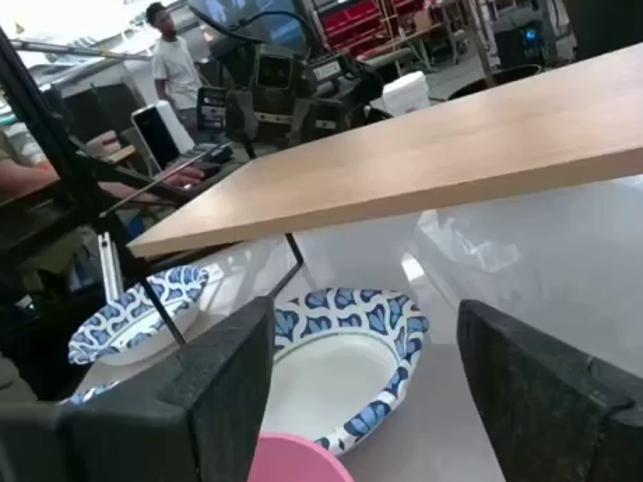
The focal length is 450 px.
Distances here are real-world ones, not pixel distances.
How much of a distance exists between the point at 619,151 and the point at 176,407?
0.22 meters

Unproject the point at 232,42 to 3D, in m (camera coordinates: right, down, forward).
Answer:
(-0.123, -0.275, 0.622)

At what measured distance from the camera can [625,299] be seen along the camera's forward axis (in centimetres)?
33.0

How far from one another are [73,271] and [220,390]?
0.86 metres

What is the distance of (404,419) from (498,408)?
9.74 inches

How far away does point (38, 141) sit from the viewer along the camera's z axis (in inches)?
25.38

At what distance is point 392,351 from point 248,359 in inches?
12.03

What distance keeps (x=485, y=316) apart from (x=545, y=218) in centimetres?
44.1

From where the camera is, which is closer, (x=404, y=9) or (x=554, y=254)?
(x=554, y=254)

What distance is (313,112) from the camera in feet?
2.00

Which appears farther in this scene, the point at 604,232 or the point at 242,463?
the point at 604,232

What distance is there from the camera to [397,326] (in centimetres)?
36.6

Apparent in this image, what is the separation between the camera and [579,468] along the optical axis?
6.2 centimetres

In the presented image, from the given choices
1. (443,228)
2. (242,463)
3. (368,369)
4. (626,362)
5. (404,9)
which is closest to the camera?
(242,463)

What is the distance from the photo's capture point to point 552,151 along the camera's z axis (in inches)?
9.13

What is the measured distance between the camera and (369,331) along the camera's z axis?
39.7 centimetres

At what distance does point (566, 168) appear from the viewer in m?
0.21

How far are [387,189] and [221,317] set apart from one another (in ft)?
1.22

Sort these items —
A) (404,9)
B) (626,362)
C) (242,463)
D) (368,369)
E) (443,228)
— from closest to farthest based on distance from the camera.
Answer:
1. (242,463)
2. (626,362)
3. (368,369)
4. (443,228)
5. (404,9)

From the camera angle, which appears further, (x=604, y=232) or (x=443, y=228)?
(x=443, y=228)

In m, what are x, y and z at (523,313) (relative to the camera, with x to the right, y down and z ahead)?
(0.162, 0.058, 0.361)

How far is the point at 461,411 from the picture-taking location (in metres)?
0.30

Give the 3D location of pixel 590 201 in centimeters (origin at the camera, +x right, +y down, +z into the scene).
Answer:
(28.3, -4.1, 47.2)
